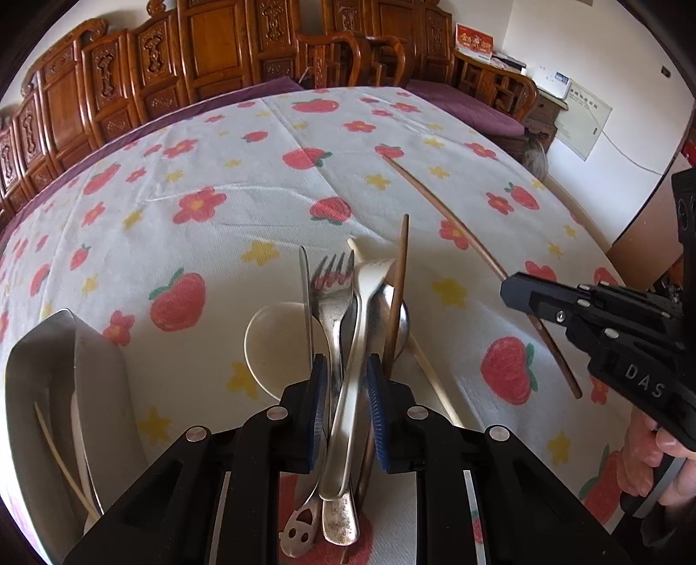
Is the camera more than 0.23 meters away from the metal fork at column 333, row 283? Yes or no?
no
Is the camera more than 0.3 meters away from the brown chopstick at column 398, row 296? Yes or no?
no
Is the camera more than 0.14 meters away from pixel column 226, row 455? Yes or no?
no
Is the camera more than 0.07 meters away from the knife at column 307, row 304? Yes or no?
yes
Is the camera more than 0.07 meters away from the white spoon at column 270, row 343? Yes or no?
yes
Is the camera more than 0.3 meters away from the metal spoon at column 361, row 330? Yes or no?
no
